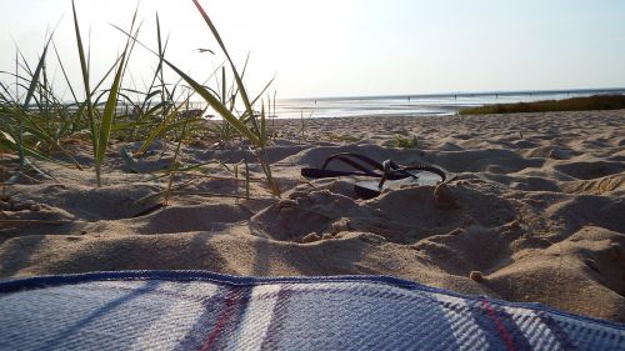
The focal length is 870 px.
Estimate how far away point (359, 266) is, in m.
1.133
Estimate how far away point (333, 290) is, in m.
0.933
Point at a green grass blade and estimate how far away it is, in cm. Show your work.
Location: (216, 105)
Edges: (164, 60), (259, 144)
Size in the image = sqrt((259 - 164)**2 + (144 - 60)**2) = 127 px
Physical size ~ 18.0 cm
Distance = focal length * physical size / size in the image = 870 * 18.0 / 127 = 123.3 cm
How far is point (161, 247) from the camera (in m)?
1.135
